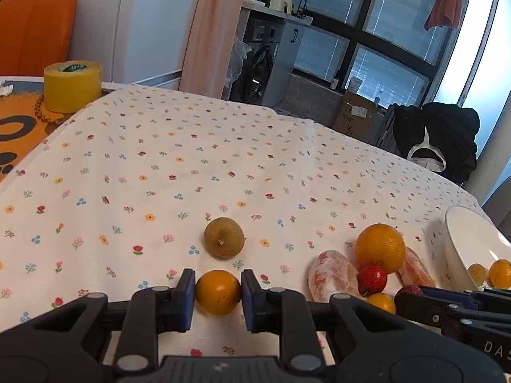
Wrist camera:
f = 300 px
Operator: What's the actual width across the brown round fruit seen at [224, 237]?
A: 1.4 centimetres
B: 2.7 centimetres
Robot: B
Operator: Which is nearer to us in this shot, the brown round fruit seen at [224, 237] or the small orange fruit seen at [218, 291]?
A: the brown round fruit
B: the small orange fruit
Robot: B
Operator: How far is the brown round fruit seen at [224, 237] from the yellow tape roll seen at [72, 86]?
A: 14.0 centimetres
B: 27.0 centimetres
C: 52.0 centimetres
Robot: B
